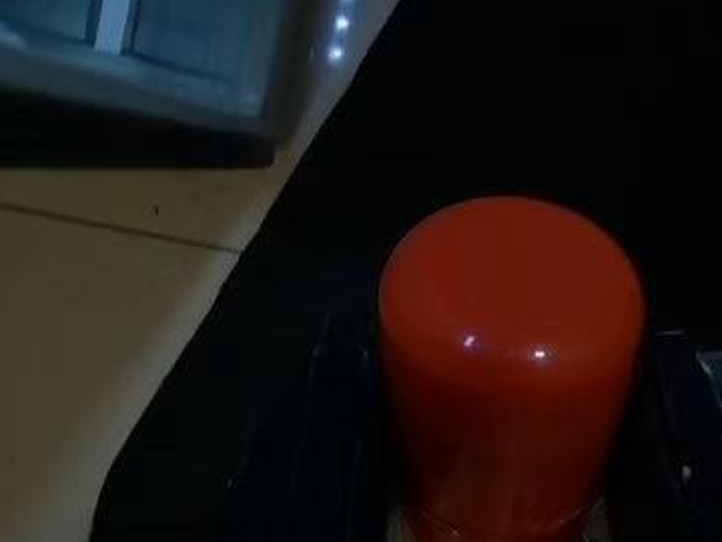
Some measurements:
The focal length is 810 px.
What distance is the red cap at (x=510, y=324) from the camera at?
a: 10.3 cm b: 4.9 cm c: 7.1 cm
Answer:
c
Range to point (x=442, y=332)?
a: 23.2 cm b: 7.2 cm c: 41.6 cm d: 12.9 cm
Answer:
b
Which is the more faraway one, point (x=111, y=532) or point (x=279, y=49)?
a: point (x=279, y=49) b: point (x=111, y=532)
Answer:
b
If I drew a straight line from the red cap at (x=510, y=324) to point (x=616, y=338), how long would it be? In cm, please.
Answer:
1.0 cm.
